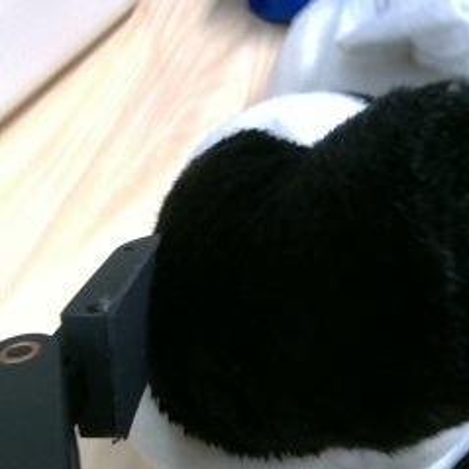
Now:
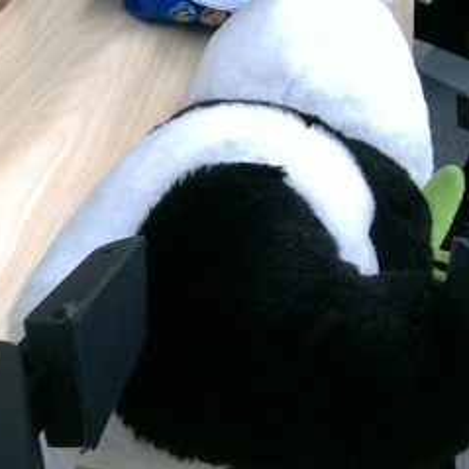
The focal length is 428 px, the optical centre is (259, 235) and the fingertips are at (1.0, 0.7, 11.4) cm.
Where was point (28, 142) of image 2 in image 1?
[163, 166]
